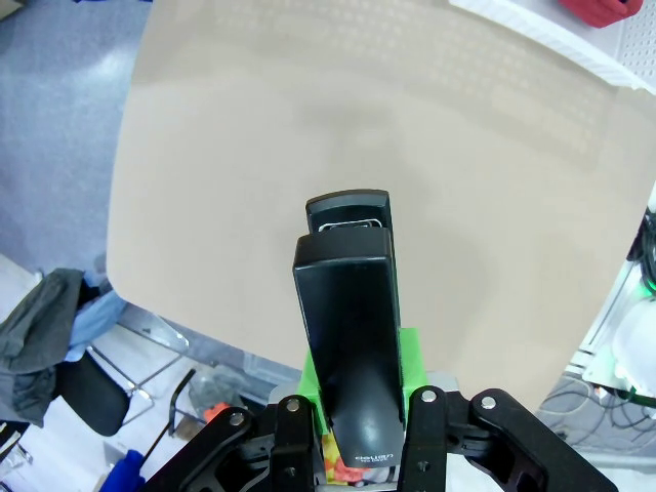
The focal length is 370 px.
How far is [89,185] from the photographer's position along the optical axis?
140.2 centimetres

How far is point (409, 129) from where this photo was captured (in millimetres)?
330

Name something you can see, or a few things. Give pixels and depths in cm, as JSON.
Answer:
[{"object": "stapler", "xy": [350, 339], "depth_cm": 10.6}]

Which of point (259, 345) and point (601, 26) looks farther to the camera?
point (259, 345)

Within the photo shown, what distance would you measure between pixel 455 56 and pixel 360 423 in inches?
12.58

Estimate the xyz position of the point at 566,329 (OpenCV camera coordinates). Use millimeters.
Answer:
(279, 92, 371)

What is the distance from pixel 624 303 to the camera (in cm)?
48.4

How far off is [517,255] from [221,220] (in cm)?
31.3

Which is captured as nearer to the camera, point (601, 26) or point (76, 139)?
point (601, 26)

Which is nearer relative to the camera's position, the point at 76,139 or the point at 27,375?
the point at 27,375

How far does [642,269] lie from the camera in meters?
0.44

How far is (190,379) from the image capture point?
1561 millimetres

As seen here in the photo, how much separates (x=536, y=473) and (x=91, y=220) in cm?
180.8

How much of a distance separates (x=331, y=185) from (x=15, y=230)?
85.03 inches

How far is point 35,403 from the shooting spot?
3.953 feet

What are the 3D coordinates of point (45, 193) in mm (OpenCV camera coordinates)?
(-1421, -291, 1456)

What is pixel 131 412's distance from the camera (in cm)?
181.6

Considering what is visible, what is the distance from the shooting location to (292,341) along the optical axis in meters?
0.42
